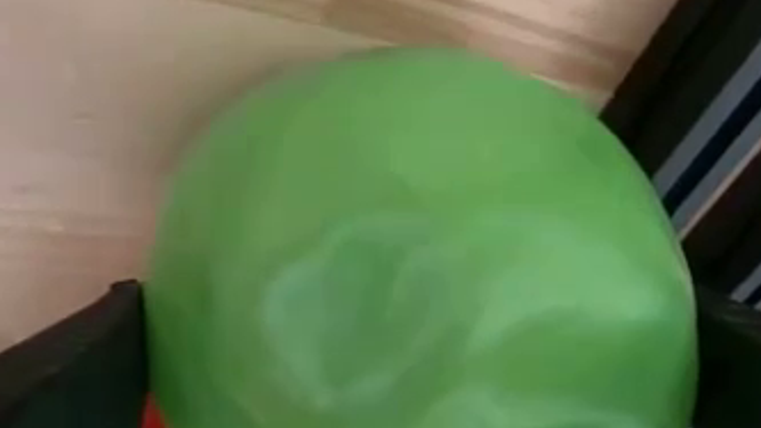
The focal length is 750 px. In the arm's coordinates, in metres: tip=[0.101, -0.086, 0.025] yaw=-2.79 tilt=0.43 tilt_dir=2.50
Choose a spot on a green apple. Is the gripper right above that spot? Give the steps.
Green apple: pixel (426, 319)
Where the gripper would land: (352, 138)
Error right in the image ≈ -0.007 m, after correcting for the viewing angle (in raw pixels, the point is right of the landing spot)
Error up in the image ≈ 0.026 m, after correcting for the viewing angle (in raw pixels, the point is below the landing spot)
Image right, in the arm's axes = (cos(yaw), sin(yaw)) = (cos(-2.79), sin(-2.79)) = (-0.939, -0.344)
Image up, in the arm's axes = (-sin(yaw), cos(yaw)) = (0.344, -0.939)
Move = error right * image right + error up * image up = -0.007 * (-0.939, -0.344) + 0.026 * (0.344, -0.939) = (0.016, -0.022) m
Goal = tip + move = (0.101, -0.086) + (0.016, -0.022) = (0.117, -0.108) m
Length of the move = sqrt(0.016^2 + (-0.022)^2) = 0.027 m
Lined up (within 0.02 m)? 0.027 >= 0.02, so no
